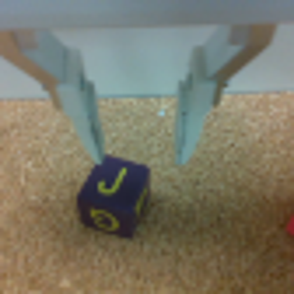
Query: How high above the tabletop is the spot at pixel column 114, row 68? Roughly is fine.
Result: It's 1 in up.
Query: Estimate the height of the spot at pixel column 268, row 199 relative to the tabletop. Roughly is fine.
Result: Its height is 0 in.
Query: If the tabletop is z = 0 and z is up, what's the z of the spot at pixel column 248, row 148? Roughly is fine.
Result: It's 0 in up.
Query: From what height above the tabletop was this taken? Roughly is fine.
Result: It's 9 in up.
